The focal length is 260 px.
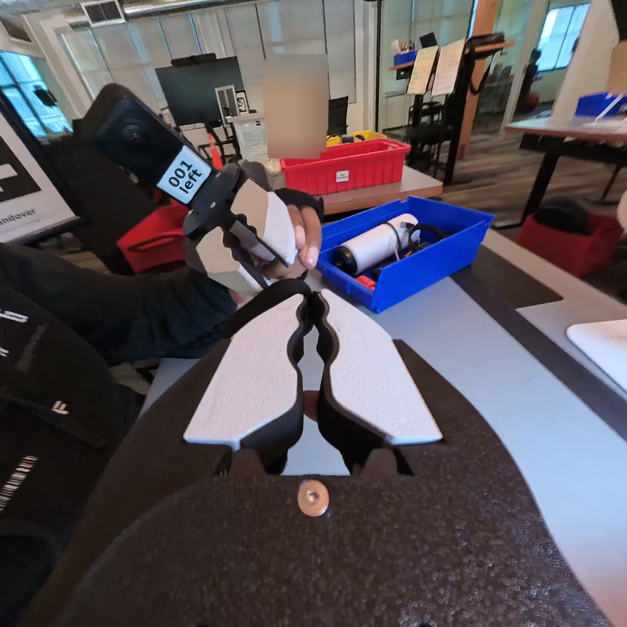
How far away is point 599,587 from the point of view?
7.88 inches

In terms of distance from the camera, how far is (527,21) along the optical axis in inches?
156.43

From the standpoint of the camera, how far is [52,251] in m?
3.063

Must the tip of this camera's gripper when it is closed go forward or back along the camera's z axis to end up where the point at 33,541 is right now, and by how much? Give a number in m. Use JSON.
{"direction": "forward", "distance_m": 0.086}

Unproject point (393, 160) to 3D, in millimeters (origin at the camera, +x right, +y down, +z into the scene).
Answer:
(262, -498, 855)

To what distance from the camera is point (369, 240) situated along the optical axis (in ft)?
1.774

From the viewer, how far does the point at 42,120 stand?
4726 mm

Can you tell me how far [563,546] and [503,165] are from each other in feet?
15.237

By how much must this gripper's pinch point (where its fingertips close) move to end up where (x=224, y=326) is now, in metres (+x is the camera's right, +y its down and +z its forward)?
(-0.152, 0.031, 0.308)

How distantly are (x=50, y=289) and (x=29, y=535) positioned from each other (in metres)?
0.262

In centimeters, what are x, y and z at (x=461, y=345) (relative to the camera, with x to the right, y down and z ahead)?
(22.2, 4.8, 39.5)

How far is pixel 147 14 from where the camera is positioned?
452.2 centimetres

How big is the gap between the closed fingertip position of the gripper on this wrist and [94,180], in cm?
119.0

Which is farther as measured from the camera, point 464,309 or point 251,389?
point 464,309

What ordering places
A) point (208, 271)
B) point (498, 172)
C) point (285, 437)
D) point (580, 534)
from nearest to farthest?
point (285, 437) < point (208, 271) < point (580, 534) < point (498, 172)

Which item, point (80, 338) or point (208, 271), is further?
point (80, 338)

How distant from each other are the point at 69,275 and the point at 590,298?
2.599 ft

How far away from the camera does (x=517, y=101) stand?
439.1 cm

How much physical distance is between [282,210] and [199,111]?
5874 mm

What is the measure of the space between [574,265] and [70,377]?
2.197 m

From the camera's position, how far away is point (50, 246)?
124.54 inches

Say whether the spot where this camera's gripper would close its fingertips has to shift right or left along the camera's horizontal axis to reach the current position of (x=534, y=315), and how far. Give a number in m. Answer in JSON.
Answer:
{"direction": "right", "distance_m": 0.356}

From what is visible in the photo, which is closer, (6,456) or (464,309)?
(6,456)

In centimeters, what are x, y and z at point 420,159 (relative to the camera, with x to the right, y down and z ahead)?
(143.5, -206.4, 351.9)

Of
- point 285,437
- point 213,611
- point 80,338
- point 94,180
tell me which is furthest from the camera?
point 94,180

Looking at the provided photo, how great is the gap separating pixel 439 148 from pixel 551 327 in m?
2.741

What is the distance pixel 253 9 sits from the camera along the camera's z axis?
193.35 inches
